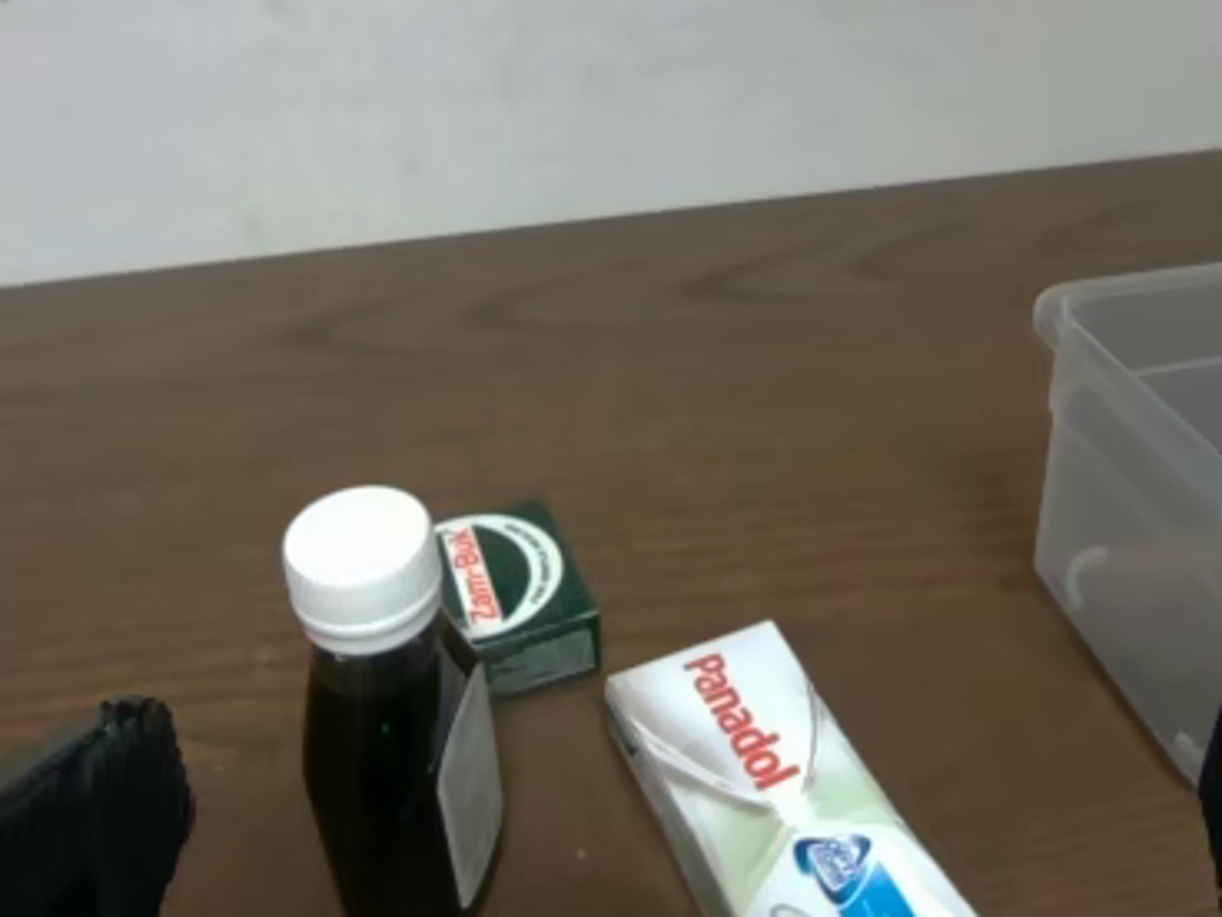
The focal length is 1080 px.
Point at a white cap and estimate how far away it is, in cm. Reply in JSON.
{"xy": [363, 556], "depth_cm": 20.6}
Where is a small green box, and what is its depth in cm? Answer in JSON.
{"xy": [523, 612], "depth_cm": 31.3}
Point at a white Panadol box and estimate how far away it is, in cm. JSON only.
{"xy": [818, 888], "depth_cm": 23.0}
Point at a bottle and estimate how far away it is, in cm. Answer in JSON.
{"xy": [406, 795], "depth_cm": 22.3}
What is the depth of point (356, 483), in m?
0.413
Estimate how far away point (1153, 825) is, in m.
0.276
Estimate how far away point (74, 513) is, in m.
0.401
